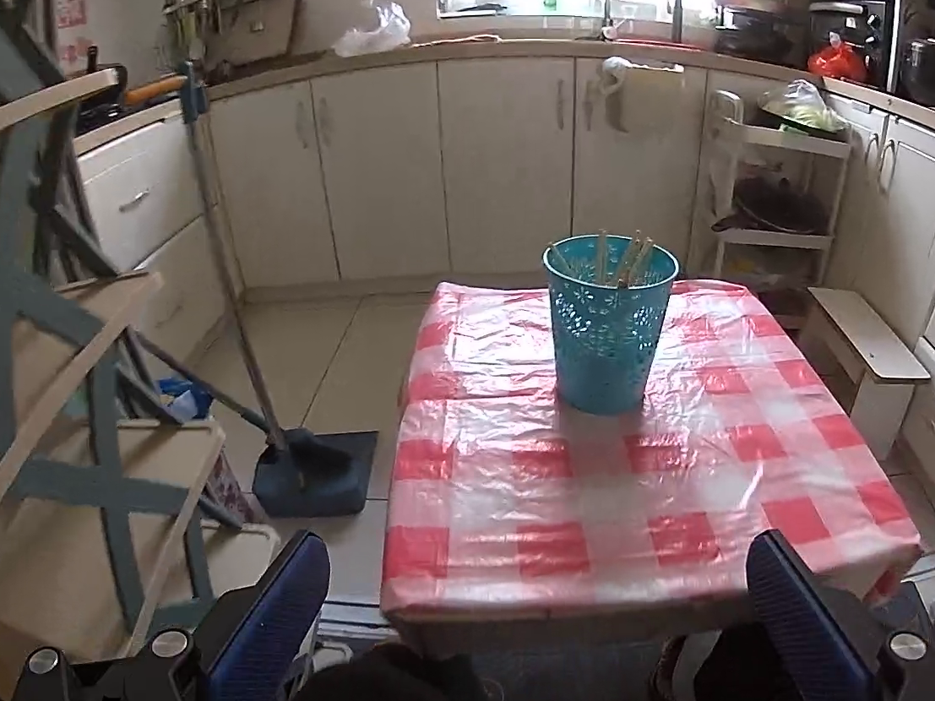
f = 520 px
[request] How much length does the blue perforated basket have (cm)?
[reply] About 19.6 centimetres.
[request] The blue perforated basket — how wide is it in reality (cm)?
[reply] I'd say 11.5 centimetres.
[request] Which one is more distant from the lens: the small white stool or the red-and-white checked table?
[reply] I think the small white stool.
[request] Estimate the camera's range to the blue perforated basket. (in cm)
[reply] I'd estimate 48.8 centimetres.
